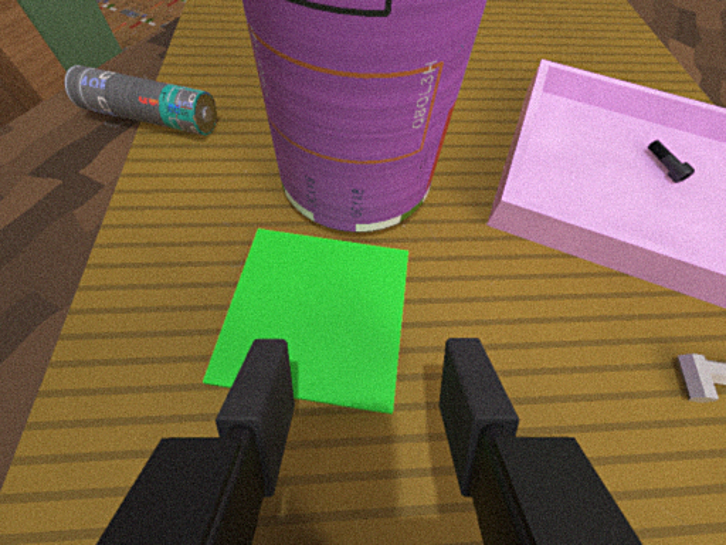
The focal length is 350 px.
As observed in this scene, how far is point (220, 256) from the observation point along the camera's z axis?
153 millimetres

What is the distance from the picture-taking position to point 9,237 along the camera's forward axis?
0.154 metres

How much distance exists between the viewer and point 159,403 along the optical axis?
0.123 metres

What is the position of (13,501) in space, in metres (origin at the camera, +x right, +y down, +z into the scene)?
(-0.107, 0.070, 0.107)

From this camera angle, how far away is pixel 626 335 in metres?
0.144

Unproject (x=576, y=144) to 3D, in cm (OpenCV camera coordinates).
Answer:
(11.8, -7.1, 19.5)

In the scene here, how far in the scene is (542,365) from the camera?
136mm

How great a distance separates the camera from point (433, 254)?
158mm

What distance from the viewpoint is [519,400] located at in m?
0.129

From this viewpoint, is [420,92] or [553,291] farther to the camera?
[553,291]

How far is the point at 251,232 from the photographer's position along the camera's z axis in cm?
16.0

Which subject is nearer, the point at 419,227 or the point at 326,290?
the point at 326,290

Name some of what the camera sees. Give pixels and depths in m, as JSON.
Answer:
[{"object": "battery", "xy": [141, 100], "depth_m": 0.174}, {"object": "bolt", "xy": [671, 162], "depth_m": 0.182}, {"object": "tile", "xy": [319, 317], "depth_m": 0.138}, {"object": "tray", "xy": [618, 179], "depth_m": 0.183}, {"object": "can", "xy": [360, 100], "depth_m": 0.101}]

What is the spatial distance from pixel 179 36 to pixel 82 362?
217 millimetres

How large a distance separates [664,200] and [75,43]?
1.849m

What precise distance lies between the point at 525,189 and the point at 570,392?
3.83 inches

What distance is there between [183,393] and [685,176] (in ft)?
0.833

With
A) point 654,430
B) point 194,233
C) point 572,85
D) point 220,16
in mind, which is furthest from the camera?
point 220,16
